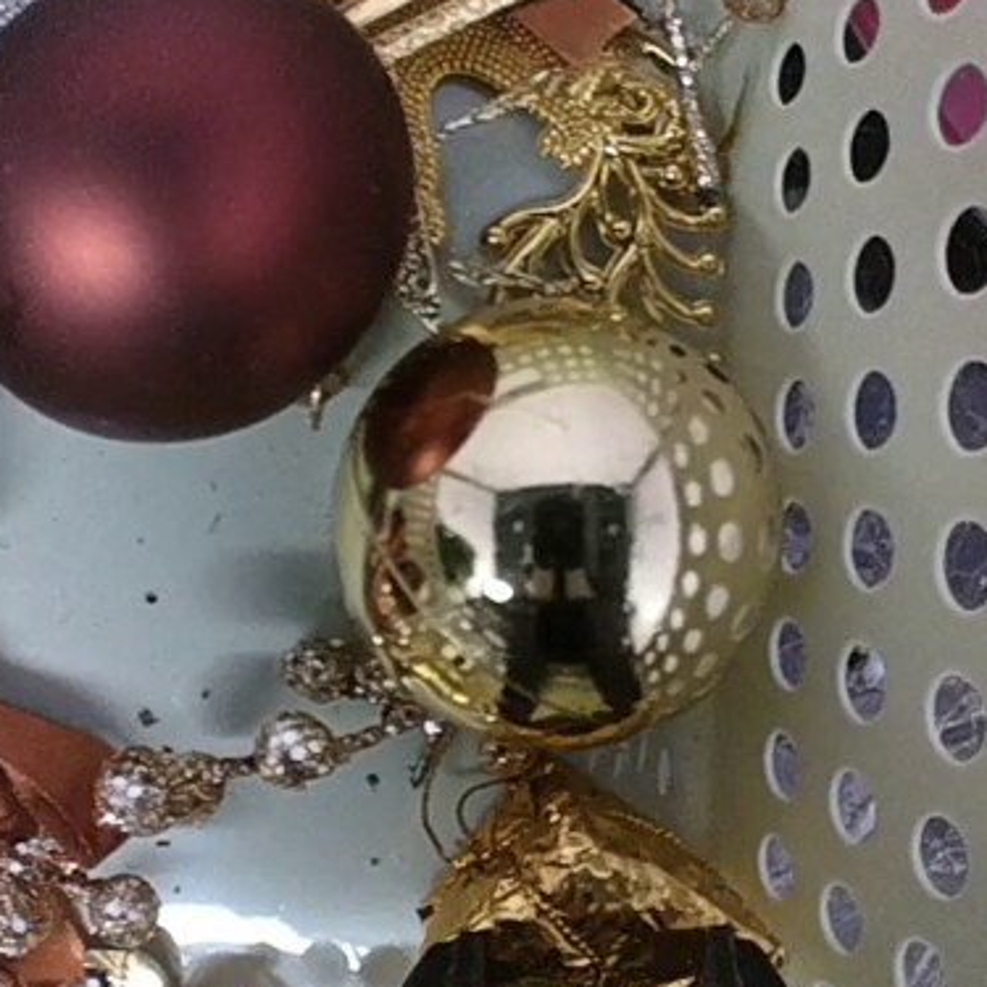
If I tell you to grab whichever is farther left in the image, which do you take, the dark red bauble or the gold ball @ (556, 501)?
the dark red bauble

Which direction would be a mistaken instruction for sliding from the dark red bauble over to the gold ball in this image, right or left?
left

